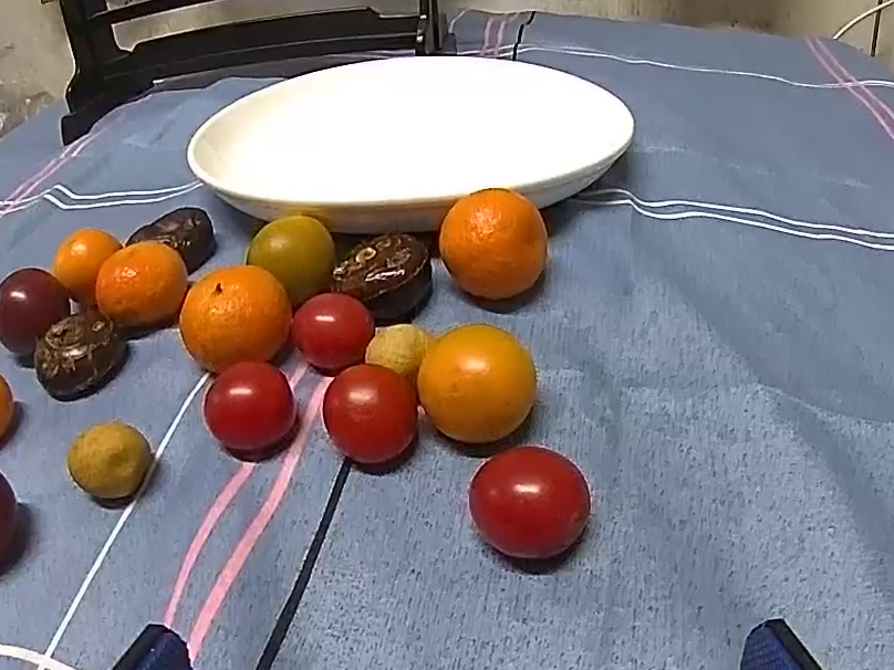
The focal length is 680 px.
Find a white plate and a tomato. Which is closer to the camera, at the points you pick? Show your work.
White plate: at (375, 145), depth ≈ 39.9 cm
Tomato: at (529, 494), depth ≈ 17.6 cm
Compare the depths: 17.6 < 39.9
Closer to the camera: tomato
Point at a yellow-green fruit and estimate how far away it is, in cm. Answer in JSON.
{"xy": [111, 454], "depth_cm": 19.9}
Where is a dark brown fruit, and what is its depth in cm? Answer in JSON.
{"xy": [387, 270], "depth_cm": 26.1}
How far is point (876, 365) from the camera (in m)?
0.237
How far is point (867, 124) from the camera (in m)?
0.422
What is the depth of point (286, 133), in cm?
41.4
